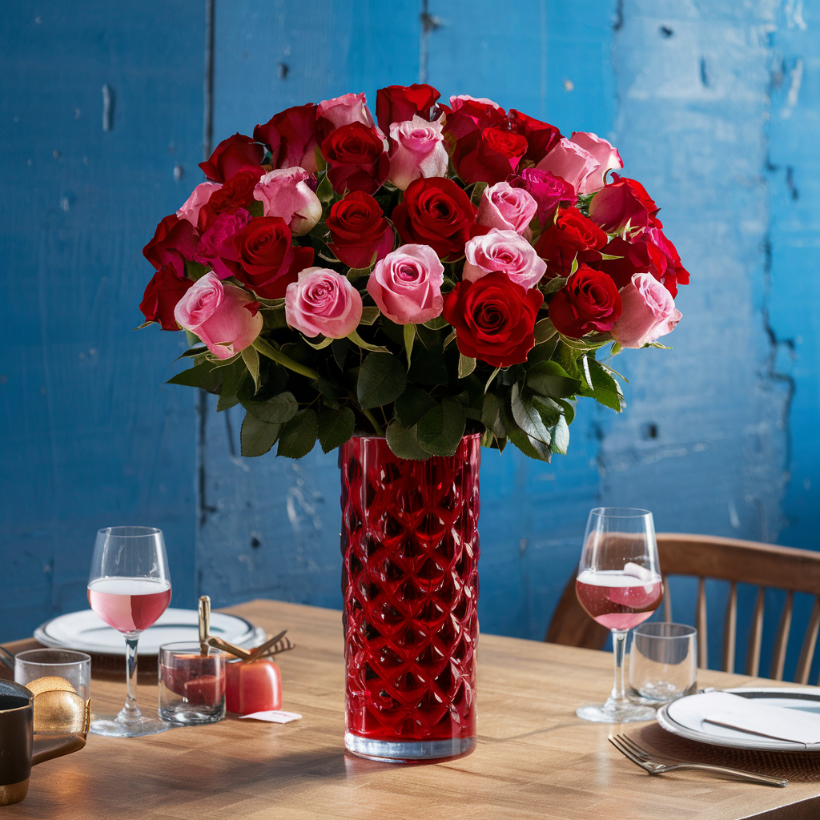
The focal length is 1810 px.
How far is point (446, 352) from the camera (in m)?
1.510
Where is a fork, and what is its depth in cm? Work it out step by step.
Position in the image: (681, 764)
Endpoints: (609, 741), (785, 784)
Size in pixels = √((785 − 609)² + (784 − 741)²) = 181 px
Real size ≈ 15.6 cm
Depth = focal length × real size ÷ size in pixels = 1810 × 15.6 ÷ 181 = 156.0 cm
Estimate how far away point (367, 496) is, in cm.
156.7
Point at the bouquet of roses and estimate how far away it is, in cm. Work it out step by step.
Position in the image: (411, 277)
Endpoints: (148, 285), (685, 273)
Size in pixels = √((685 − 148)² + (285 − 273)²) = 537 px
Real size ≈ 44.2 cm
Depth = focal length × real size ÷ size in pixels = 1810 × 44.2 ÷ 537 = 149.0 cm
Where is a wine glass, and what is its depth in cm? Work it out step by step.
Position in the image: (619, 592)
Endpoints: (616, 721), (621, 508)
Size in pixels = √((621 − 616)² + (721 − 508)²) = 213 px
Real size ≈ 20.1 cm
Depth = focal length × real size ÷ size in pixels = 1810 × 20.1 ÷ 213 = 170.8 cm
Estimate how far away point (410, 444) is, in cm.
149.8
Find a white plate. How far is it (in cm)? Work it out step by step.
Position in the image: (150, 639)
Endpoints: (34, 634), (263, 629)
Size in pixels = √((263 − 34)² + (634 − 629)²) = 229 px
Real size ≈ 24.3 cm
Depth = focal length × real size ÷ size in pixels = 1810 × 24.3 ÷ 229 = 192.1 cm
